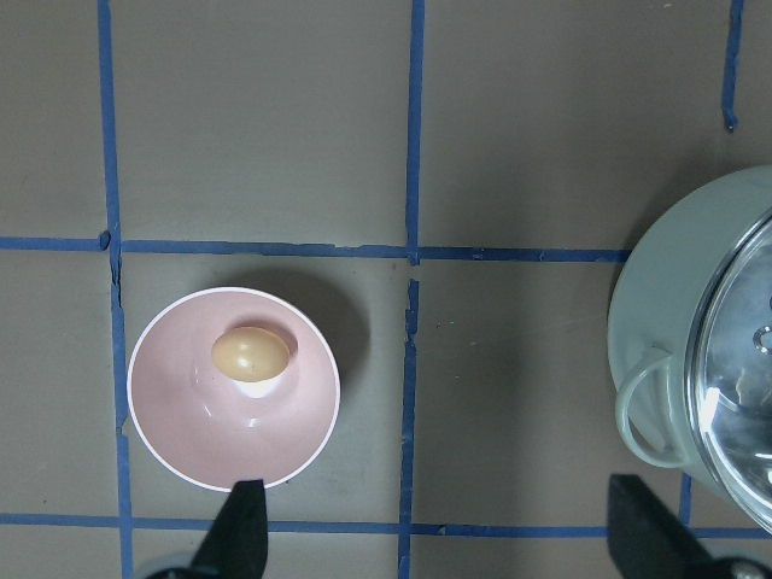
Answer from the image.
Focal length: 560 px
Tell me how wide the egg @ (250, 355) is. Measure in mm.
57 mm, roughly.
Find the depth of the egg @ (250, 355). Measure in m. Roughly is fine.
Maybe 0.42 m.
